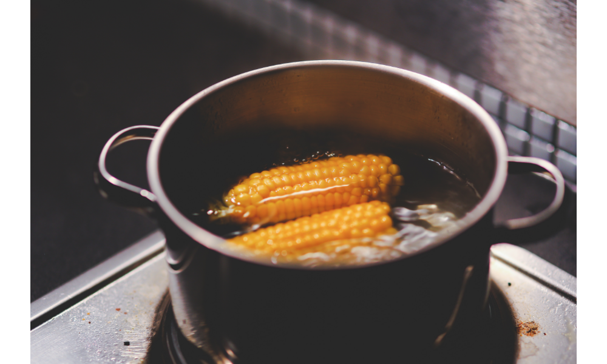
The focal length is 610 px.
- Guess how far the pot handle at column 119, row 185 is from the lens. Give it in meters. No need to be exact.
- 0.37 meters
